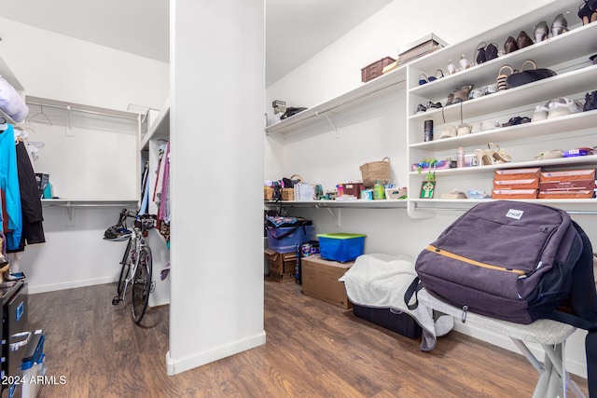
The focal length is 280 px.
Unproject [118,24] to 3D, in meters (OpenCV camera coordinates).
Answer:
(-1.99, -1.93, 3.11)

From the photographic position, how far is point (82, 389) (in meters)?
1.51

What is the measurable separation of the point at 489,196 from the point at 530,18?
109cm

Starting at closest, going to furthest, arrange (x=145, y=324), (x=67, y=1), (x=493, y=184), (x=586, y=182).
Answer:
(x=586, y=182), (x=493, y=184), (x=145, y=324), (x=67, y=1)

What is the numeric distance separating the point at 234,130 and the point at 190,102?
320mm

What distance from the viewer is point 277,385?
5.06ft

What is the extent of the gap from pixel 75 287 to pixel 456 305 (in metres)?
3.97

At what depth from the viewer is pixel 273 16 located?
297cm

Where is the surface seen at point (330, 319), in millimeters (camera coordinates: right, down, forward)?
(276, 1032, 2414)

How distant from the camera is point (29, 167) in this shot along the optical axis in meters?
1.94

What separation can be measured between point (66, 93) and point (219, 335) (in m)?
3.40

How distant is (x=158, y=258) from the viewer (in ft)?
9.00

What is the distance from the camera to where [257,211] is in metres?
2.00

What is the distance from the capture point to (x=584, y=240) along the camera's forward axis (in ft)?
2.98

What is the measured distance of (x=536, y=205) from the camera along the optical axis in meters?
1.01

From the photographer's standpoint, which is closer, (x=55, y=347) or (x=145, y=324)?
(x=55, y=347)

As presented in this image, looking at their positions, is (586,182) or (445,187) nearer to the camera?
(586,182)

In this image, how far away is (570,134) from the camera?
1738 millimetres

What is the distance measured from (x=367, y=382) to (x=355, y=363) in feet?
0.61

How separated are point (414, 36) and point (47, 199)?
3.94 meters

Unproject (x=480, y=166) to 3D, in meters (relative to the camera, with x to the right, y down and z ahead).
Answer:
(1.22, -0.22, 1.89)

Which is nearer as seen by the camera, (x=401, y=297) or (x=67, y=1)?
(x=401, y=297)

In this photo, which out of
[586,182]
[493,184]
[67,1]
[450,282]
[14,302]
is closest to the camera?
[450,282]
